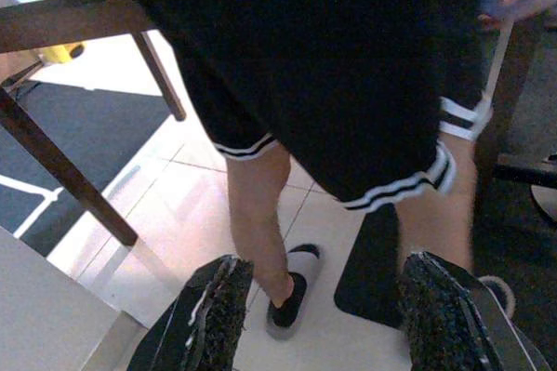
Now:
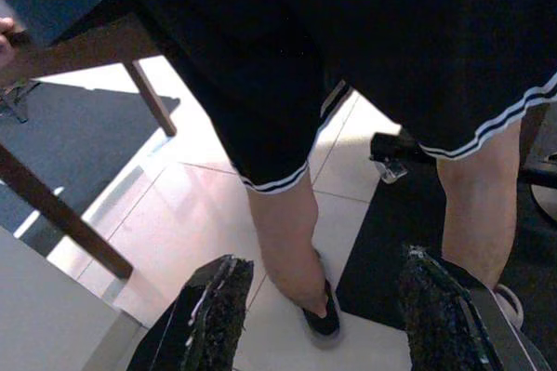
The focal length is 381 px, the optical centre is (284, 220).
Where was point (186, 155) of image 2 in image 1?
[186, 155]
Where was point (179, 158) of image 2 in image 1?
[180, 158]
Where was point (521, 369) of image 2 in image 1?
on the gripper
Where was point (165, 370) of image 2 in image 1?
on the gripper
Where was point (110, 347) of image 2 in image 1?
[109, 347]
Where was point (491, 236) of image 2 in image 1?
moved
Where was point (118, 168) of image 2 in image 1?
[118, 168]
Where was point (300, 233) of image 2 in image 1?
moved
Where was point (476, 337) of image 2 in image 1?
on the gripper
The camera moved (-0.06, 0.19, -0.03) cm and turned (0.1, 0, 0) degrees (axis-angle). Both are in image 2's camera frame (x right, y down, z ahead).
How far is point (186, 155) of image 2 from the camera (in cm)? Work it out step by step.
In image 1: (186, 155)
Lens distortion: small
With the camera's turn undone = (186, 155) rotated by (-0.1, 0, 0) degrees = (186, 156)
Parallax in y = 156 - 155 = 1 px, too small to triangulate
Depth by eye: about 126.1 cm
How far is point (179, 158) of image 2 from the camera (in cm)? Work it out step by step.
In image 1: (180, 158)
Lens distortion: small
With the camera's turn undone = (180, 158) rotated by (-0.1, 0, 0) degrees = (180, 159)
Parallax in x = 180 - 179 = 1 px, too small to triangulate
Depth by eye: about 126.1 cm
